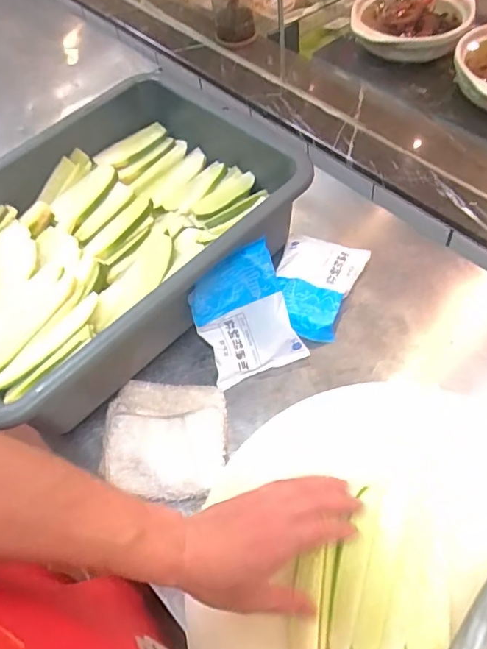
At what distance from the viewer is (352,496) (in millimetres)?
473

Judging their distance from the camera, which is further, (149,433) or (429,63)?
(429,63)

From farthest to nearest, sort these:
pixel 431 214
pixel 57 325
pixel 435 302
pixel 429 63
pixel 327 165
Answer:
pixel 429 63, pixel 327 165, pixel 431 214, pixel 435 302, pixel 57 325

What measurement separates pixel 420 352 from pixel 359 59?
0.78 m

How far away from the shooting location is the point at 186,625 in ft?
1.75

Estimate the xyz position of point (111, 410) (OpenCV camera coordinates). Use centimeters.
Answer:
(-16.5, 10.7, 66.4)

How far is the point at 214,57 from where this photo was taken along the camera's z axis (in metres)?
1.14

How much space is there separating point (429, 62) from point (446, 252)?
512 millimetres

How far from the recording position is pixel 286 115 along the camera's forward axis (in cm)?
98.0

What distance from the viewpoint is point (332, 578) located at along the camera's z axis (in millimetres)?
499

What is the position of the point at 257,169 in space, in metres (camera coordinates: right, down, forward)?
(0.021, -0.237, 0.796)

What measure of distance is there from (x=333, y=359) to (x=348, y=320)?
65 mm

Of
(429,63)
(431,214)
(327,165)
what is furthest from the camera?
(429,63)

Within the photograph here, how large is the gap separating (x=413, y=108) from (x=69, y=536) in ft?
3.18

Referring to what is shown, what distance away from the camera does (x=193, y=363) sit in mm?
710

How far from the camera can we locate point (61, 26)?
135.2 centimetres

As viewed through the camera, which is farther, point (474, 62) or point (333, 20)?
point (333, 20)

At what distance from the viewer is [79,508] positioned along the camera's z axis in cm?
38.8

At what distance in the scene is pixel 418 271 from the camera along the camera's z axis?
78.1cm

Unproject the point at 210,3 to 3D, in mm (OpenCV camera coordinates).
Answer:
(-70, -678, 1097)

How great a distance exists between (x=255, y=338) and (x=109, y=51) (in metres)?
0.98

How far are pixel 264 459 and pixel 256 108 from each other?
0.69 m

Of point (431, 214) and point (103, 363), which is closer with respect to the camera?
point (103, 363)
